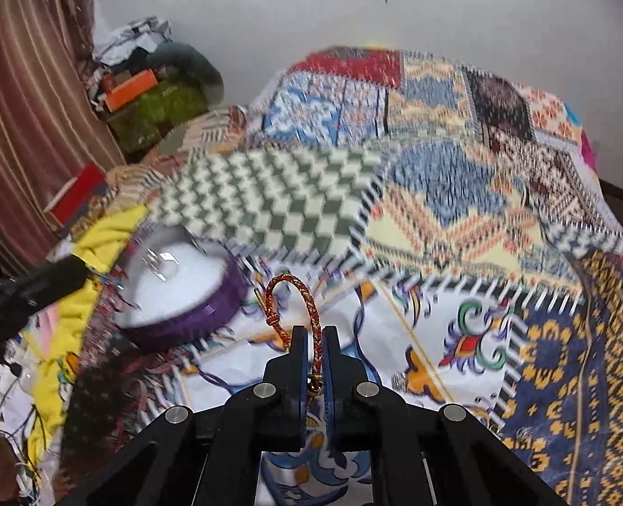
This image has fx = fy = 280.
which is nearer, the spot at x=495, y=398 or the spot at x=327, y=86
The spot at x=495, y=398, it seems.
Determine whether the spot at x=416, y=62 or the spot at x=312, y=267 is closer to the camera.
Should be the spot at x=312, y=267.
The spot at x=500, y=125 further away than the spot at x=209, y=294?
Yes
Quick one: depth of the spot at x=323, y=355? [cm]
Estimated at 9.9 cm.
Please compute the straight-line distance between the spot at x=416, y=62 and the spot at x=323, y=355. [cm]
~66.8 cm
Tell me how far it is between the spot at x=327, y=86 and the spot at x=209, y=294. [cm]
47.9 cm
